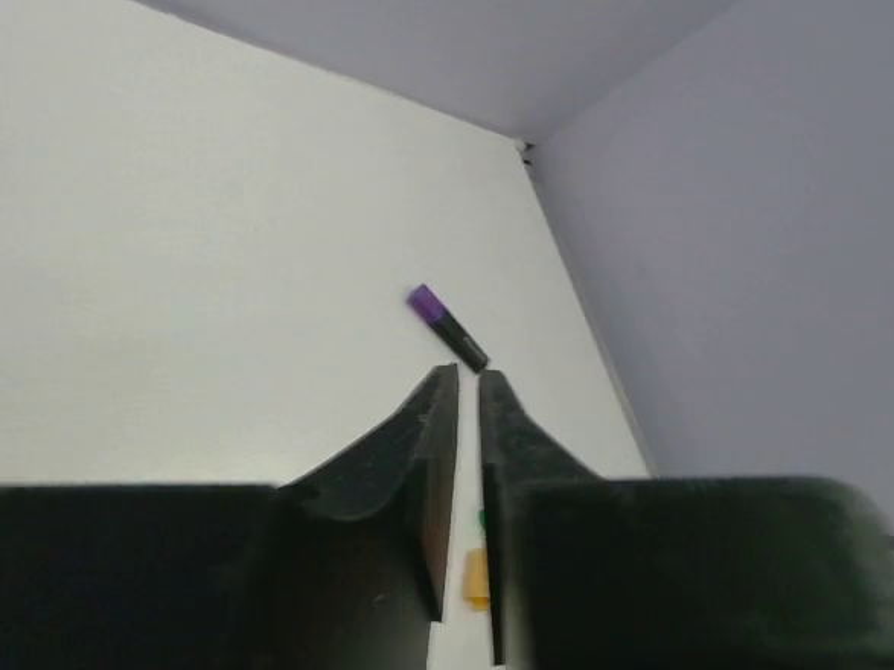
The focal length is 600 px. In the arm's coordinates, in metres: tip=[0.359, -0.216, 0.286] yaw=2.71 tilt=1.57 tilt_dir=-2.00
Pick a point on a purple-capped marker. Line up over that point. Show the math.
Purple-capped marker: pixel (424, 303)
Where the gripper would land: (92, 585)
Offset right in the image ≈ 0.178 m
Offset up in the image ≈ 0.280 m
Image right, in the arm's axes = (cos(yaw), sin(yaw)) = (cos(2.71), sin(2.71)) = (-0.908, 0.418)
Image up, in the arm's axes = (-sin(yaw), cos(yaw)) = (-0.418, -0.908)
Move = offset right · image right + offset up · image up = 0.178 · (-0.908, 0.418) + 0.280 · (-0.418, -0.908) = (-0.279, -0.180) m
Goal = tip + move = (0.359, -0.216) + (-0.279, -0.180) = (0.080, -0.396) m
Distance to move = √((-0.279)² + (-0.180)²) = 0.332 m
Lined up before moving (within 0.02 m)? 0.332 ≥ 0.02, so no
